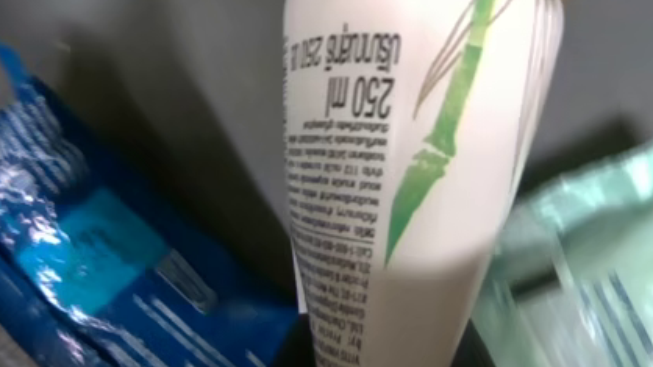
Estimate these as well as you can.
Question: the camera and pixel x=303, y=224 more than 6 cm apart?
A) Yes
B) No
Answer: A) Yes

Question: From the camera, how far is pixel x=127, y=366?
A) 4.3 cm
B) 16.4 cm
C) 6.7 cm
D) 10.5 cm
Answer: D) 10.5 cm

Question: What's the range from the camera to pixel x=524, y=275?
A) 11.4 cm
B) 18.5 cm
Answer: A) 11.4 cm

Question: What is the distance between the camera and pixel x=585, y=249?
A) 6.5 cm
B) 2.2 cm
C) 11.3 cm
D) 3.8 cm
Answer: C) 11.3 cm

